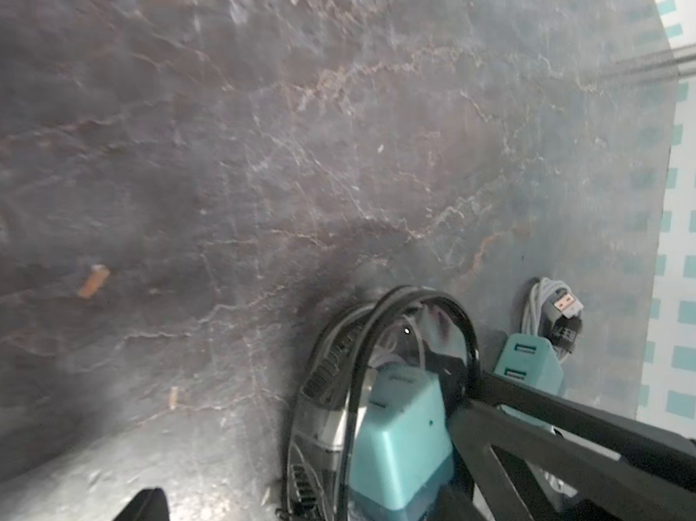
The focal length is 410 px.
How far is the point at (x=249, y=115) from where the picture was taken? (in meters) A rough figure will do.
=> 0.13 m.
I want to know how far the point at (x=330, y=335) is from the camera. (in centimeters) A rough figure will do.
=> 15 cm.
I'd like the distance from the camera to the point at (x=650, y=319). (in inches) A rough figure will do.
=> 26 in.
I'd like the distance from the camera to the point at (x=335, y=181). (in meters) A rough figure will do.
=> 0.16 m.
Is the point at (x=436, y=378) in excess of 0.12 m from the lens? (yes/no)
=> Yes.
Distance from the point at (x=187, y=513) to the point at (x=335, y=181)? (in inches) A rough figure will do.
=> 5 in.
